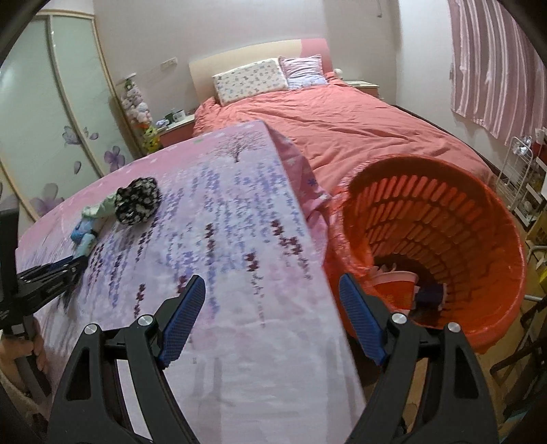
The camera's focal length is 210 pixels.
**The surface at x=292, y=97 closer than 2000 mm to the lens? Answer yes or no.**
Yes

**Find the real distance, not the image one, between the surface at x=243, y=348 and the surface at x=423, y=124. I need it in millimeters.**
1329 mm

**What's the depth to the surface at x=382, y=337 in millimeters?**
63 mm

**If I drew a straight line from the surface at x=379, y=140 to the surface at x=155, y=126, how long would it be in millimeters?**
2044 mm

**For the surface at x=155, y=126 and the surface at x=243, y=348, which is farther from the camera?**
The surface at x=155, y=126

**What distance separates the surface at x=195, y=203 from the camera in millimeters?**
244 mm

